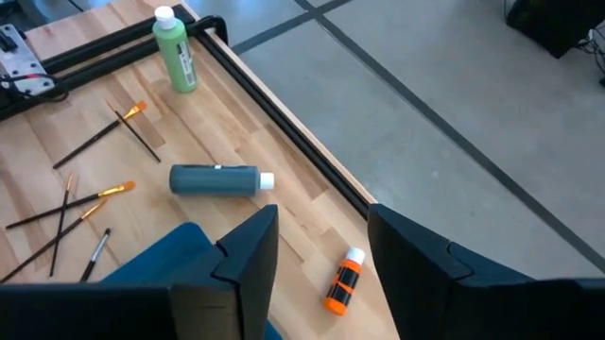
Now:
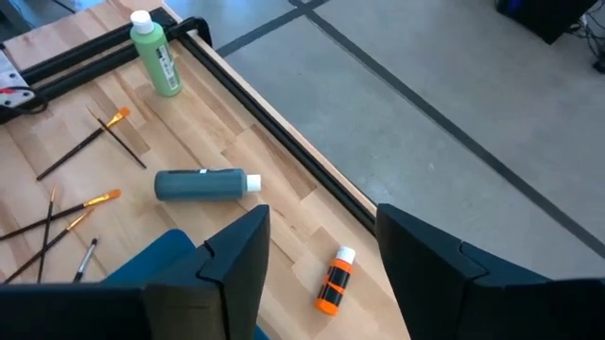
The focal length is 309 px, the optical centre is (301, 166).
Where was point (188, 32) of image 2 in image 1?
[206, 30]
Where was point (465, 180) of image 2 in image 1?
[469, 190]
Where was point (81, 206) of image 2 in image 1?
[96, 196]
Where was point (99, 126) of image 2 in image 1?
[116, 118]
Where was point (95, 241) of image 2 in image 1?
[108, 231]
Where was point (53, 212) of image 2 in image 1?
[68, 201]
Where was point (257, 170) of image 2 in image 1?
[270, 169]
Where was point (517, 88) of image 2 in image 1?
[523, 100]
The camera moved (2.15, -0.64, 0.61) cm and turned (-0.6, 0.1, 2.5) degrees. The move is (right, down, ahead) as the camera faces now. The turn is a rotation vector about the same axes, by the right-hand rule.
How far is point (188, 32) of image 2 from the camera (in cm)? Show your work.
In image 1: (206, 30)
Lens distortion: small
Corrected for the turn = (206, 30) rotated by (0.6, -0.1, -2.5) degrees = (199, 30)
Disparity in x = 199 - 188 = 11 px
Pixels from centre = 199 - 301 = -102 px
Depth = (focal length · move right - pixels from centre · move ahead) / disparity = (309 · 2.15 - (-102) · 0.61) / 11 = (664.35 - (-62.22)) / 11 = 726.57 / 11 = 66.1 cm
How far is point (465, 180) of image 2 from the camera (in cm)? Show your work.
In image 1: (469, 190)
Lens distortion: small
Corrected for the turn = (469, 190) rotated by (0.6, -0.1, -2.5) degrees = (469, 179)
Disparity in x = 469 - 465 = 4 px, too small to triangulate
Estimated depth ≈ 159.5 cm
